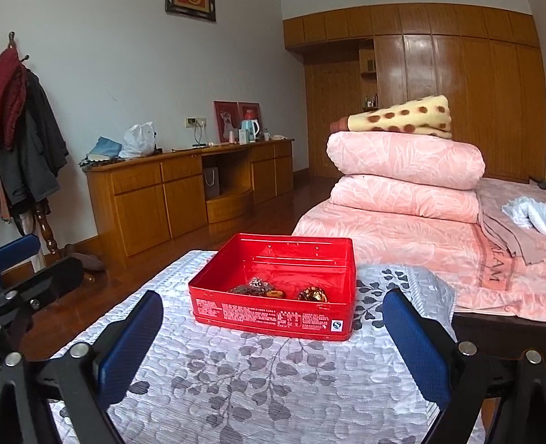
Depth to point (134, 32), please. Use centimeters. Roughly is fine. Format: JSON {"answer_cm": 167}
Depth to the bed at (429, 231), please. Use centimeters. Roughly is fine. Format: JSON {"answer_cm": 84}
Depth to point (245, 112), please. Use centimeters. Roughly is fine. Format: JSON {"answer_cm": 301}
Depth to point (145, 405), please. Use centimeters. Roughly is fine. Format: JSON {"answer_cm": 24}
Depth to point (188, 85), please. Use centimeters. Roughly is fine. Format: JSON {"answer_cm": 228}
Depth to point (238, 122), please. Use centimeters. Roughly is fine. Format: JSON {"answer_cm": 294}
